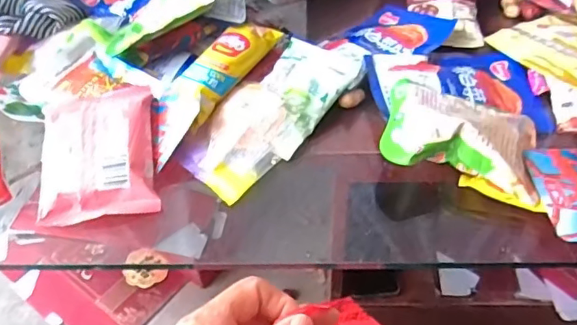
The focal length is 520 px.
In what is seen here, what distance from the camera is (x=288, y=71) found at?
0.55 metres

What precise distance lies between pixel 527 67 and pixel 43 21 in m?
0.57

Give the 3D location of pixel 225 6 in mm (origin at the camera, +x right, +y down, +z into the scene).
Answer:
(-73, -179, 596)

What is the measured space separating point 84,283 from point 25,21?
510mm

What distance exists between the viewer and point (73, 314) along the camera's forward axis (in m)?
0.91

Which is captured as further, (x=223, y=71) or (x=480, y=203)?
(x=223, y=71)

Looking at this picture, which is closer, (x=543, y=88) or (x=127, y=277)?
(x=543, y=88)

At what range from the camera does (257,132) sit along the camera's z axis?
1.634ft

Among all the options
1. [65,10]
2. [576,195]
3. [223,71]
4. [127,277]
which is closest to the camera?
[576,195]

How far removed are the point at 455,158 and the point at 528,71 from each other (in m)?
0.17

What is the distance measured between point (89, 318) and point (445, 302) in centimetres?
60.1

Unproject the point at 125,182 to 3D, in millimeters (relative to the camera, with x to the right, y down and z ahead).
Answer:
(-146, 18, 463)

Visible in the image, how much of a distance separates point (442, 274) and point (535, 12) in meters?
0.40

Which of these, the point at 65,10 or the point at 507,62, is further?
the point at 65,10

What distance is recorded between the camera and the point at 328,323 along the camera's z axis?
1.063 feet

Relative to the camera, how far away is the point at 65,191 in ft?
1.50

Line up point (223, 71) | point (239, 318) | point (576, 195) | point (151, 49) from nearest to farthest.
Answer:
point (239, 318), point (576, 195), point (223, 71), point (151, 49)

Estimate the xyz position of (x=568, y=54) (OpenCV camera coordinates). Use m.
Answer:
(0.299, -0.115, 0.554)

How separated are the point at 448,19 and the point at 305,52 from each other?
0.19m

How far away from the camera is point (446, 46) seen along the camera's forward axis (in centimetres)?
60.6

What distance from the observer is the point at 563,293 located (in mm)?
772

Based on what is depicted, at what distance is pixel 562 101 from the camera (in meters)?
0.52

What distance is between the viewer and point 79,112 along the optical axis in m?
0.50
